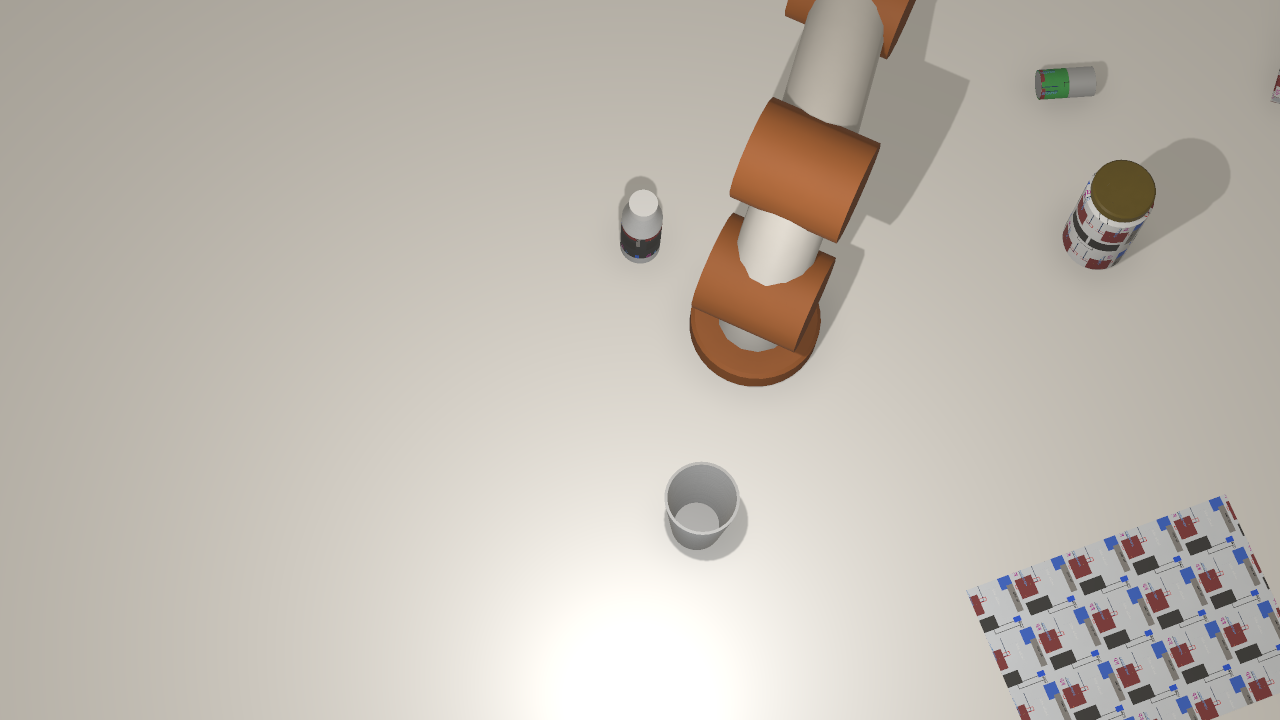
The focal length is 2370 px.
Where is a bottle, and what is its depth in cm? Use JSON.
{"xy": [641, 227], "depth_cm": 246.2}
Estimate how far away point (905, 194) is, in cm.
258.5
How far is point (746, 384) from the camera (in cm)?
250.0
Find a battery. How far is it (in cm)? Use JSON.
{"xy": [1065, 83], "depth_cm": 259.9}
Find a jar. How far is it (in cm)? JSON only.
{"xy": [1109, 214], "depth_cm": 242.7}
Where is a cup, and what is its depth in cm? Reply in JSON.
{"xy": [700, 504], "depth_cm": 246.3}
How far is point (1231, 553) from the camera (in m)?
2.467
